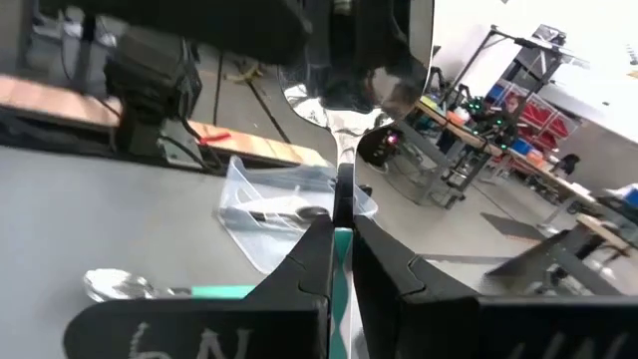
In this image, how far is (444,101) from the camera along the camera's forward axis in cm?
383.6

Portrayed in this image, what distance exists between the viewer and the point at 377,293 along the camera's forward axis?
0.076 m

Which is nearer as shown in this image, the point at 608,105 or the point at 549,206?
the point at 608,105

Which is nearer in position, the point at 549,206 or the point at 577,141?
the point at 577,141

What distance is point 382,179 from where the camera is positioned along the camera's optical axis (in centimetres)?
345.2

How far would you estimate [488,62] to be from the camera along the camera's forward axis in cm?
454.5

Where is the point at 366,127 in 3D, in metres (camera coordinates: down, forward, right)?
(-0.015, 0.098, 0.015)

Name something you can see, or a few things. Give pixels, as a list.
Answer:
- spoon [342, 150]

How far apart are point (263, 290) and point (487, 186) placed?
596.6 cm

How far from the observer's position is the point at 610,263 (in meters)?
2.475

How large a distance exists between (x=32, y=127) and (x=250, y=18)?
1.399 feet

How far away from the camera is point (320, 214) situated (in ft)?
1.698

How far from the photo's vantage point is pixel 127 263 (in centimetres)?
30.2

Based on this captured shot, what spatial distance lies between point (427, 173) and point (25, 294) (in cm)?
398.6

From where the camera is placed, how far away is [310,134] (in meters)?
3.606

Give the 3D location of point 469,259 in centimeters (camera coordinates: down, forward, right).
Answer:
(72.9, 282.4, 133.3)

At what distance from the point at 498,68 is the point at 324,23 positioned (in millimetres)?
5410

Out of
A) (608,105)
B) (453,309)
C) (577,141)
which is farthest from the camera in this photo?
(577,141)
